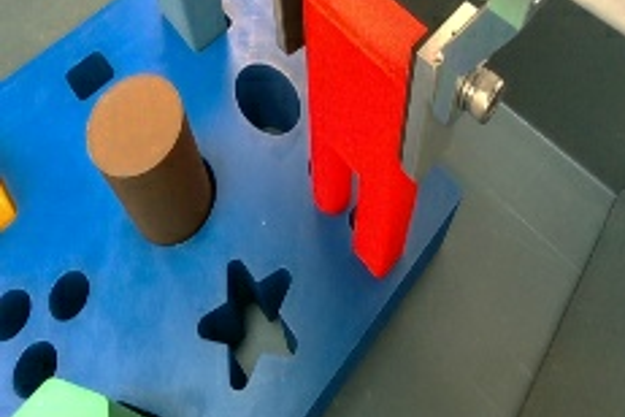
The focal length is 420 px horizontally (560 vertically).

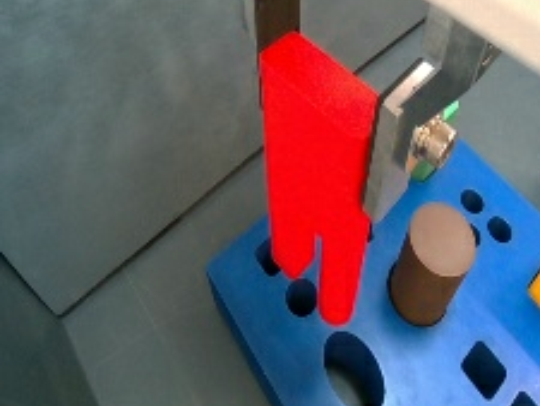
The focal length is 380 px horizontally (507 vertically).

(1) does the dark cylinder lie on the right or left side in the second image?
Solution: right
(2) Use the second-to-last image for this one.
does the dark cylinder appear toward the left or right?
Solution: left
